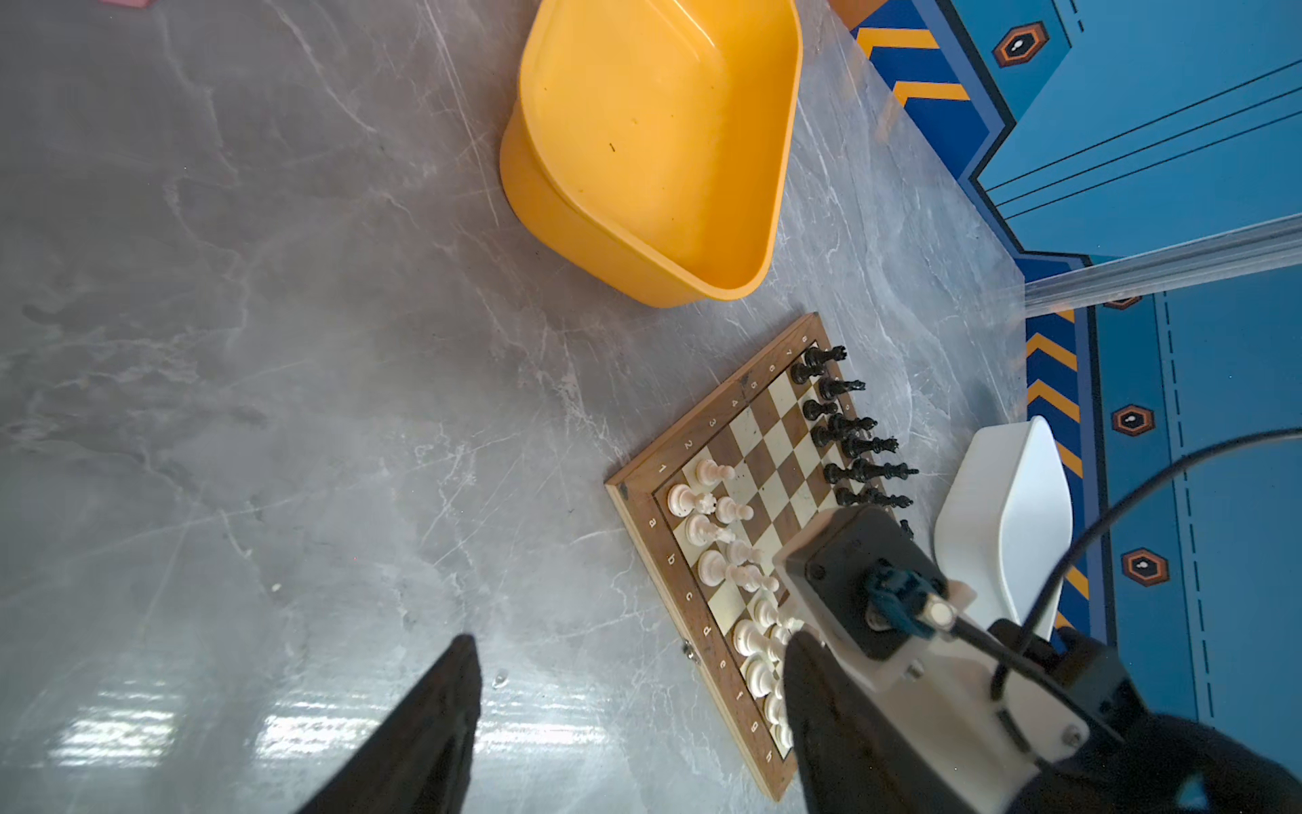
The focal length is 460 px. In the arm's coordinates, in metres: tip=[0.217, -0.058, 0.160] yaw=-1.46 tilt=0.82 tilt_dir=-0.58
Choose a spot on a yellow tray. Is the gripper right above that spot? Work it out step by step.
Yellow tray: at (648, 131)
Where the gripper would land: (447, 551)
Offset right in the picture ~ 0.116 m
Offset up in the picture ~ 0.250 m
Picture right, in the arm's axes = (cos(yaw), sin(yaw)) = (cos(-1.46), sin(-1.46)) = (0.111, -0.994)
Picture up, in the arm's axes = (-sin(yaw), cos(yaw)) = (0.994, 0.111)
Move = offset right * picture right + offset up * picture up = 0.116 * (0.111, -0.994) + 0.250 * (0.994, 0.111) = (0.261, -0.088) m
New position = tip + move = (0.217, -0.058) + (0.261, -0.088) = (0.478, -0.146) m
Distance to move = sqrt(0.261**2 + (-0.088)**2) = 0.275 m
Lined up (within 0.02 m)? 0.275 >= 0.02, so no
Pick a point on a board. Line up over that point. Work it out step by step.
Board: at (748, 428)
Where the gripper would land: (447, 551)
Offset right in the picture ~ 0.194 m
Offset up in the picture ~ 0.062 m
Picture right, in the arm's axes = (cos(yaw), sin(yaw)) = (cos(-1.46), sin(-1.46)) = (0.111, -0.994)
Picture up, in the arm's axes = (-sin(yaw), cos(yaw)) = (0.994, 0.111)
Move = offset right * picture right + offset up * picture up = 0.194 * (0.111, -0.994) + 0.062 * (0.994, 0.111) = (0.083, -0.186) m
New position = tip + move = (0.217, -0.058) + (0.083, -0.186) = (0.300, -0.244) m
Distance to move = sqrt(0.083**2 + (-0.186)**2) = 0.204 m
Lined up before moving (within 0.02 m)? 0.204 >= 0.02, so no
